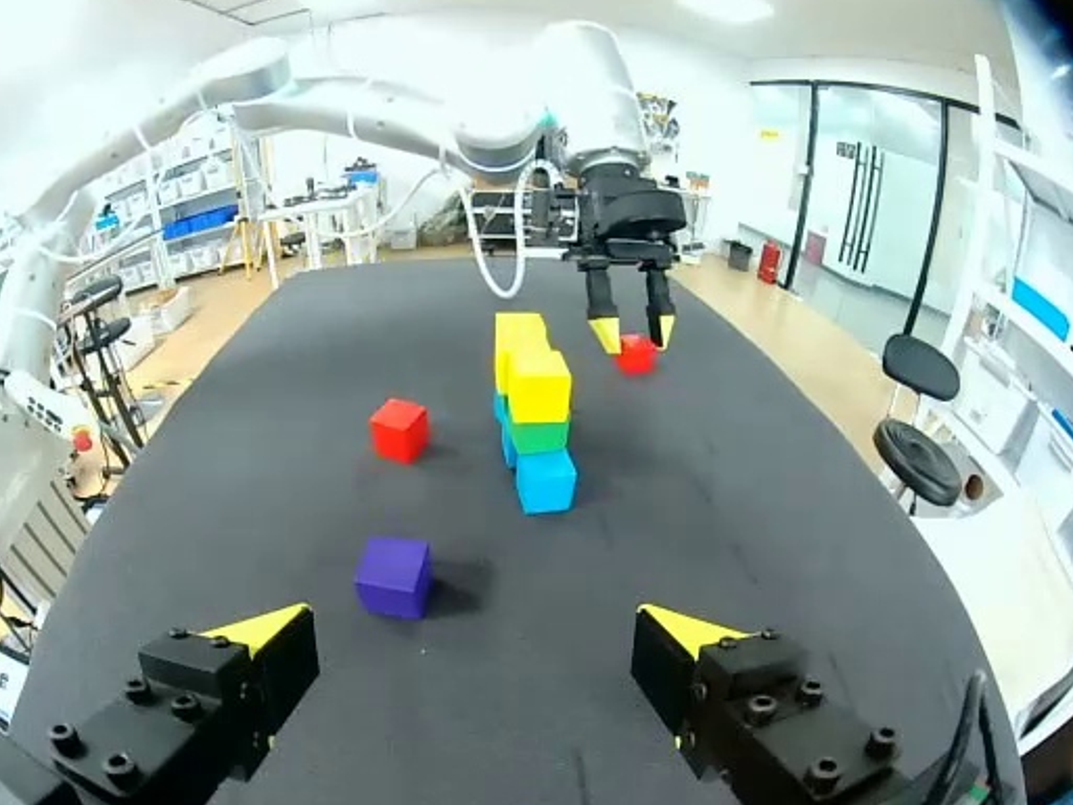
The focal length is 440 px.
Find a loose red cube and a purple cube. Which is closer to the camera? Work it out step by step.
Loose red cube: pixel (398, 429), depth ≈ 28.8 cm
Purple cube: pixel (396, 573), depth ≈ 20.0 cm
Depths: 20.0 < 28.8
Closer to the camera: purple cube
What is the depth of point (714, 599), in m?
0.219
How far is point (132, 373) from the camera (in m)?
2.068
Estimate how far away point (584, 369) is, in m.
0.417
